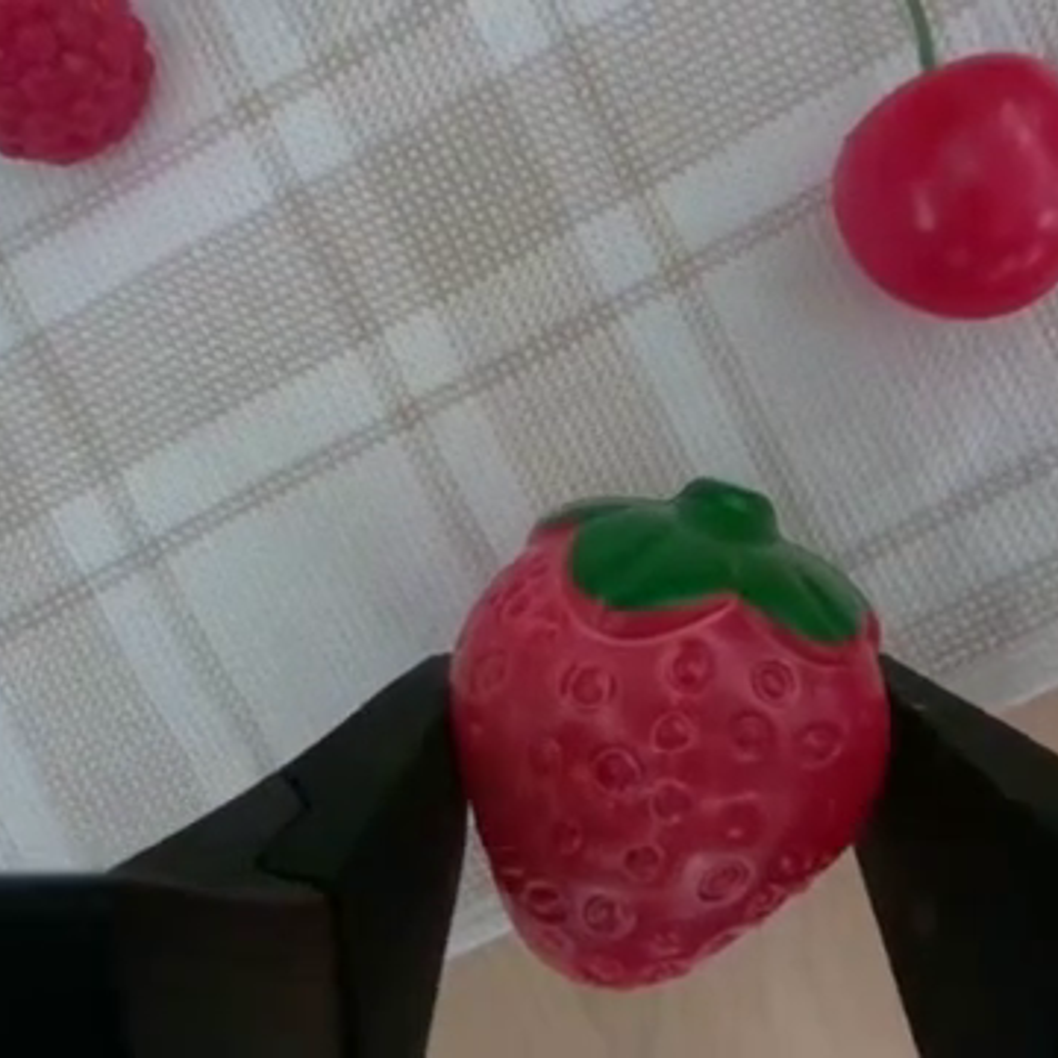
- Hmm, which would you say is smaller in real life, the strawberry at x=668, y=700 or the red cherry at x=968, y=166?
- The red cherry.
- Look at the red raspberry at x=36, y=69: is the red cherry to its left or its right in the photo?
- Right.
- The red raspberry is where the strawberry at x=668, y=700 has to end up. Which way does it move, left or right?
- Left.
- Where is the strawberry at x=668, y=700 vertically in the frame compared to the red cherry, up or down?
- Down.
